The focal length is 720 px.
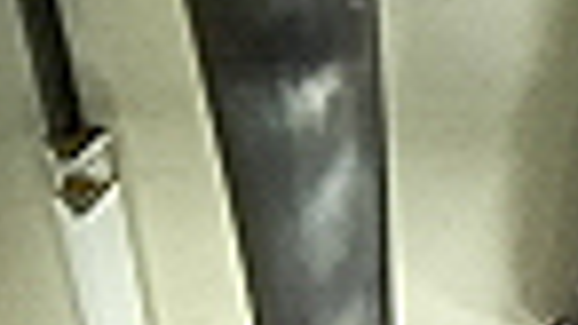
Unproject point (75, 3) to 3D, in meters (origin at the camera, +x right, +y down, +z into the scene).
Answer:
(-0.237, -0.181, 0.851)

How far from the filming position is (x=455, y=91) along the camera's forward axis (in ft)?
2.415

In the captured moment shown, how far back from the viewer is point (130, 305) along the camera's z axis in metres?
1.070

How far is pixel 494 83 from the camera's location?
2.340ft

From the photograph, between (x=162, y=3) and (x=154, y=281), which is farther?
(x=154, y=281)

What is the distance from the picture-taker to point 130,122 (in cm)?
94.1

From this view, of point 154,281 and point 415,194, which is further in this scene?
point 154,281

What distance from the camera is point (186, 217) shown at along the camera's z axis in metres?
0.999

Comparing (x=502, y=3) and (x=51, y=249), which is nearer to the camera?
(x=502, y=3)

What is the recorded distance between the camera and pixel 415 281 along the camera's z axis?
0.913 metres

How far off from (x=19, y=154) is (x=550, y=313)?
63.8cm

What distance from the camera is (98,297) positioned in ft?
3.151

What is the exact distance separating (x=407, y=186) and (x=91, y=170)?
15.33 inches

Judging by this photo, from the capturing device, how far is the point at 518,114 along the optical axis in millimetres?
724

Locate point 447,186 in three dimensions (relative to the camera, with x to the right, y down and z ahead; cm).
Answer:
(18.2, 2.8, 80.9)

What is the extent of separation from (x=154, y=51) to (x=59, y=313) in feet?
1.091

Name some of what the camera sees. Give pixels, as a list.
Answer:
- dark bar (281, 83)

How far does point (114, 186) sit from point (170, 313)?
9.65 inches
